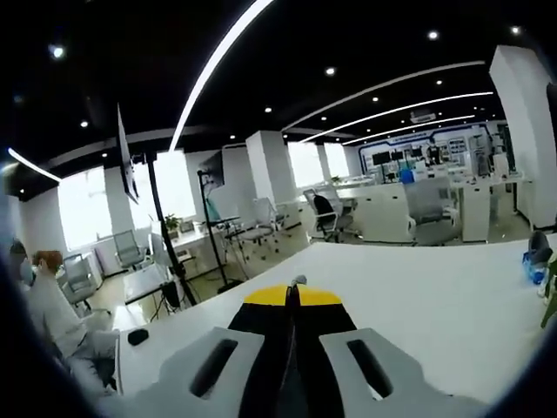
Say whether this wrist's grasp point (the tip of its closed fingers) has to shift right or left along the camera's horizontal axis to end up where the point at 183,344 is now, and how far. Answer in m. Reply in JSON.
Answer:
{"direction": "left", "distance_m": 0.334}

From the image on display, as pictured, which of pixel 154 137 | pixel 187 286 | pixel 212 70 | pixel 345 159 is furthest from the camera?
pixel 345 159

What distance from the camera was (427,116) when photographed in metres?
4.201

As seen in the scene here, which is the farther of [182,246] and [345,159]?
[345,159]

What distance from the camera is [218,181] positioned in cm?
175.4

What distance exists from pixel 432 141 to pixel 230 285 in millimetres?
6454

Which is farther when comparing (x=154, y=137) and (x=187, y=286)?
(x=154, y=137)

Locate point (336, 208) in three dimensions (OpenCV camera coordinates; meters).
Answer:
(0.700, 0.072, 2.629)

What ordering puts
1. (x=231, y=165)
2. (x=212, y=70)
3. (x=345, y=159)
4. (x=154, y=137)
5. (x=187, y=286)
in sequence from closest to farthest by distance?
(x=187, y=286)
(x=212, y=70)
(x=154, y=137)
(x=231, y=165)
(x=345, y=159)

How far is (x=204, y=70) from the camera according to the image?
1.486m

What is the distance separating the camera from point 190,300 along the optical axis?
0.765 metres

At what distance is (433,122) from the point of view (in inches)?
161.02

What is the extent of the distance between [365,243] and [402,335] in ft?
8.284

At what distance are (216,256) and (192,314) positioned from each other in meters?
1.422

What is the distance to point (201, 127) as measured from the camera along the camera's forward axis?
12.025 feet

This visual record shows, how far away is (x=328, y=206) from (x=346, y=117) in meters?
3.403

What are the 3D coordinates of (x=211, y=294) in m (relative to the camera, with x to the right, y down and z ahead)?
(-0.984, 1.162, 1.994)

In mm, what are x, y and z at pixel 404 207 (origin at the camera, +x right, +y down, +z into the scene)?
(1466, 52, 2007)

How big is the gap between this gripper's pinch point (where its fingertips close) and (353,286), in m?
0.553

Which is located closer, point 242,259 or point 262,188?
point 242,259

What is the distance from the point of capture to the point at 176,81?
6.143ft

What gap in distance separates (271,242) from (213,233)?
1728 millimetres

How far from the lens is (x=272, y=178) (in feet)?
14.602

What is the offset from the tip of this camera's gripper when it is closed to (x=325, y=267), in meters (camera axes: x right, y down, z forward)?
(0.155, 0.229, 0.643)

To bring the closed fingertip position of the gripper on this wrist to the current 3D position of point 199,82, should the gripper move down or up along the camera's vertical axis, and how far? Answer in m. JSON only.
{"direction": "up", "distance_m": 1.537}

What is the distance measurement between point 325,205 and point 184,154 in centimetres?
399.9

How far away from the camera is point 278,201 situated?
4.480 meters
